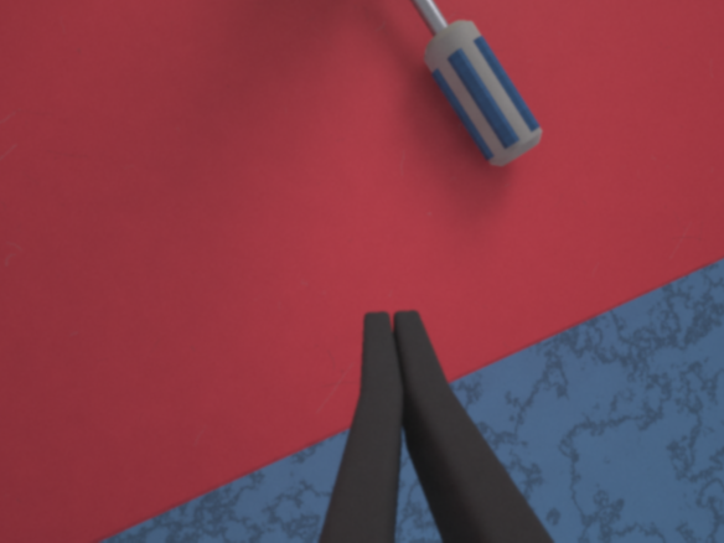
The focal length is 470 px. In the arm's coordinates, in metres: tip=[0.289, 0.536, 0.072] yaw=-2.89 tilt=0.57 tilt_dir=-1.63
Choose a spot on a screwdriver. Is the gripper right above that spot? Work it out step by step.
Screwdriver: pixel (470, 76)
Going straight down, the gripper lands at: (347, 328)
Offset right in the picture ≈ 0.044 m
Offset up in the picture ≈ 0.089 m
Picture right, in the arm's axes = (cos(yaw), sin(yaw)) = (cos(-2.89), sin(-2.89)) = (-0.969, -0.249)
Picture up, in the arm's axes = (-sin(yaw), cos(yaw)) = (0.249, -0.969)
Move = offset right × picture right + offset up × picture up = 0.044 × (-0.969, -0.249) + 0.089 × (0.249, -0.969) = (-0.020, -0.097) m
Goal = tip + move = (0.289, 0.536) + (-0.020, -0.097) = (0.269, 0.439) m
Distance to move = √((-0.020)² + (-0.097)²) = 0.099 m
Lined up (within 0.02 m)? 0.099 ≥ 0.02, so no
